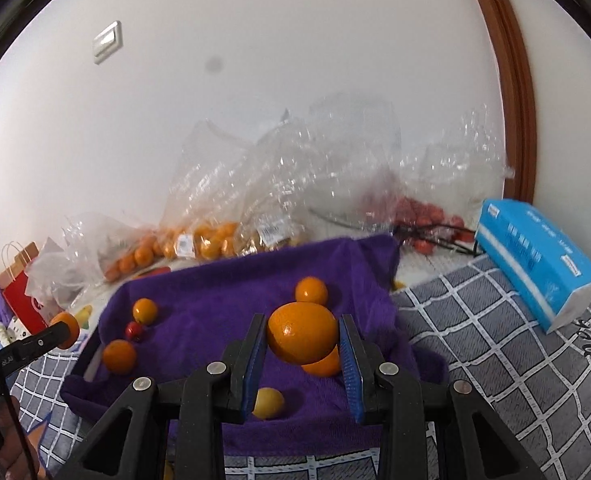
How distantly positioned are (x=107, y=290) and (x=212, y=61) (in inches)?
18.30

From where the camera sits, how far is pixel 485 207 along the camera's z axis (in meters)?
0.226

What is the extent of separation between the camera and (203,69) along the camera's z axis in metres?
0.352

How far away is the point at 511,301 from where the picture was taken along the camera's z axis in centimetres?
16.3

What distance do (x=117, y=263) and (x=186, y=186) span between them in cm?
21.0

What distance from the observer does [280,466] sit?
115 mm

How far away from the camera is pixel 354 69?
1.127 ft

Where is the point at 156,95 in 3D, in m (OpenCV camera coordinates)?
(-0.271, -0.284, 0.372)

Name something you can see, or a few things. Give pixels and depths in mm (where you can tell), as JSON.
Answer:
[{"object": "yellow fruit", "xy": [268, 403], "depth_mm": 141}, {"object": "small red fruit", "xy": [134, 329], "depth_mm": 235}, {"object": "smooth orange", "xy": [302, 336], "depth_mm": 97}, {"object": "blue tissue pack", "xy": [542, 261]}]

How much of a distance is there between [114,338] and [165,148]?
0.355m

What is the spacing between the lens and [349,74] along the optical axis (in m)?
0.349

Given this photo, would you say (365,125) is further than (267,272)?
No

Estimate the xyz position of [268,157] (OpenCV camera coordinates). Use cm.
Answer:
(-4.0, -12.2, 35.4)

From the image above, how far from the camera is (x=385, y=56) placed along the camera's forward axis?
12.83 inches

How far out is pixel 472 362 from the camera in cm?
14.4

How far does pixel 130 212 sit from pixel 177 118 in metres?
0.246

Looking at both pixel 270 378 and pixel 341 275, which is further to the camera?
pixel 341 275

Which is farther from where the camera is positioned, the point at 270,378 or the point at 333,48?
the point at 333,48
